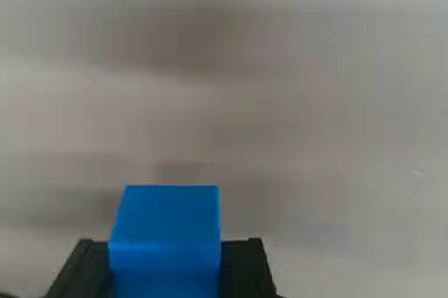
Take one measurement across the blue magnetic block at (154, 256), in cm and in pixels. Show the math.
Actual size ≈ 3.0 cm
Edges: (109, 256), (220, 256)
Size in the image = 220 - 109 = 111 px
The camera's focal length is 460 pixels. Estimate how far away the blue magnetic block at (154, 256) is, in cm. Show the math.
Distance from the camera = focal length × actual size / size in the image = 460 × 3.0 / 111 = 12.4 cm
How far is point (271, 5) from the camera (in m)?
0.180
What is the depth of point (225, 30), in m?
0.183
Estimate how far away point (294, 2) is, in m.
0.179
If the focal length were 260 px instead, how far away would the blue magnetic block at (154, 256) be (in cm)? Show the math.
Distance from the camera = focal length × actual size / size in the image = 260 × 3.0 / 111 = 7.0 cm
